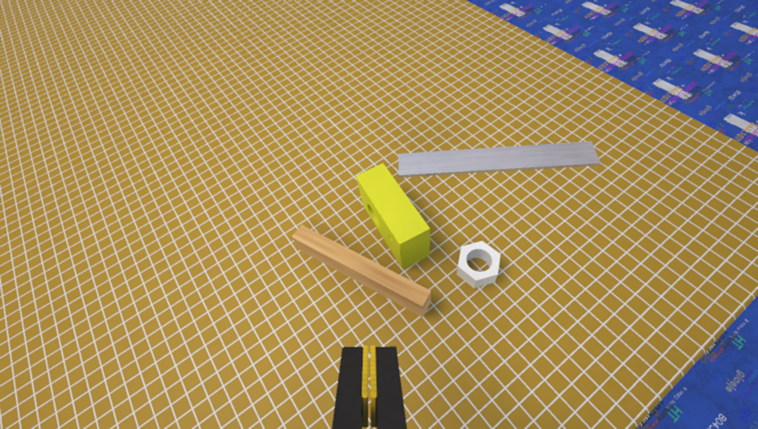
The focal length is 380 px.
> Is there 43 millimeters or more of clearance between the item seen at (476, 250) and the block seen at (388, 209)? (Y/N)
N
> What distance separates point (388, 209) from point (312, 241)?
Approx. 58 millimeters
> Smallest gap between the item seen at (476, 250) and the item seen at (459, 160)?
Approx. 70 millimeters
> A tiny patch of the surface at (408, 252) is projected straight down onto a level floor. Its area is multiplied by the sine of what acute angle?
Approx. 0 deg
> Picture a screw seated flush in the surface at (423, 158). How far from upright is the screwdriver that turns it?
Approx. 0 deg
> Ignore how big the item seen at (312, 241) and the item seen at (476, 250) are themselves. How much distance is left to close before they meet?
Approx. 27 millimeters
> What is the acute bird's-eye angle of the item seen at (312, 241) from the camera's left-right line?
Approx. 31 deg
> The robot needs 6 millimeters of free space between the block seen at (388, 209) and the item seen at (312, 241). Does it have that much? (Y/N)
Y
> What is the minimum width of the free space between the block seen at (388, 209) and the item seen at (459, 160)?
Approx. 19 millimeters
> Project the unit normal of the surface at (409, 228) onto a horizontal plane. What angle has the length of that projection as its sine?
Approx. 0 deg
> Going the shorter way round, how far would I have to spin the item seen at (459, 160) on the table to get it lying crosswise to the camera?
Approx. 0 deg
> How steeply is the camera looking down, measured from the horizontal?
Approx. 57 deg
